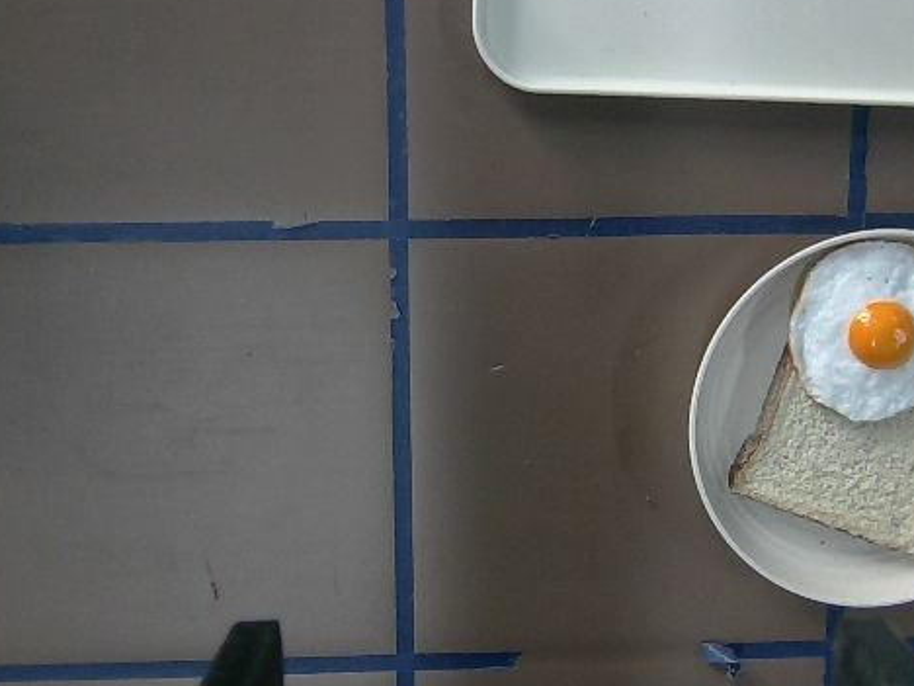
Q: To tow the orange yolk further from the centre of the photo, which side of it should the rope be tied to, left or right?
A: Right.
Q: Would the orange yolk mostly fit inside a crop of the image's left half?
A: No.
